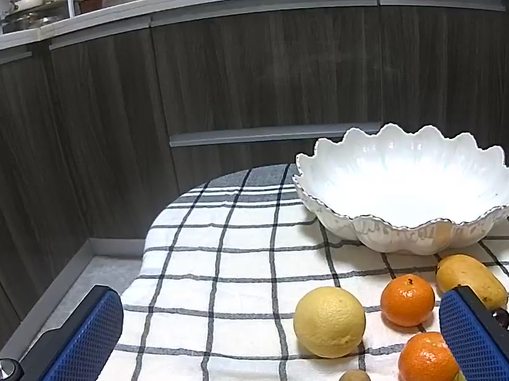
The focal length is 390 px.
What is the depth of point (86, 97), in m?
0.989
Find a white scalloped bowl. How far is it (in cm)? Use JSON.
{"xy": [391, 190], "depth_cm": 51.8}
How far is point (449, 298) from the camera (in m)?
0.102
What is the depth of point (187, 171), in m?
1.067
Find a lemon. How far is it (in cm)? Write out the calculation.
Position in the image: (329, 323)
Endpoints: (293, 322), (365, 322)
Size in pixels = 365 - 293 = 72 px
Real size ≈ 5.2 cm
Depth = focal length · real size / size in pixels = 390 · 5.2 / 72 = 28.2 cm
